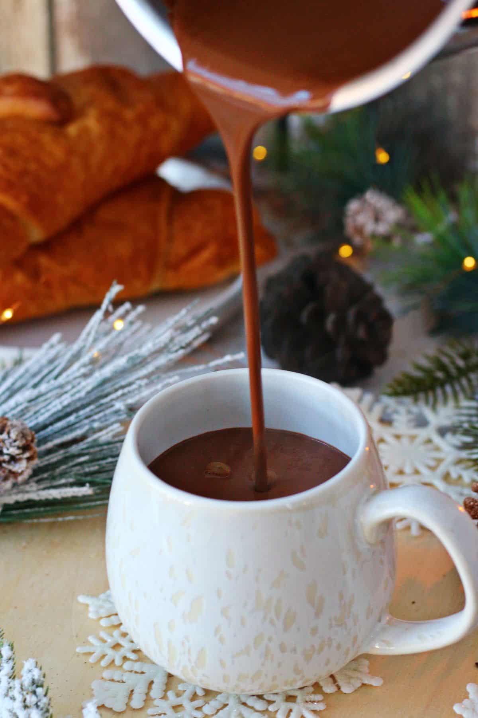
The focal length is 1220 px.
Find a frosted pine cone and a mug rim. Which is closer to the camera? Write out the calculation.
Frosted pine cone: at (373, 219), depth ~ 72.9 cm
Mug rim: at (247, 505), depth ~ 38.2 cm
Comparison: 38.2 < 72.9
Closer to the camera: mug rim
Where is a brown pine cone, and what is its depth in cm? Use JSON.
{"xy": [324, 320], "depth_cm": 60.7}
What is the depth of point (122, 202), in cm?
71.6
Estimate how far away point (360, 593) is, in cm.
39.7
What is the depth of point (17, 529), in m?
0.487
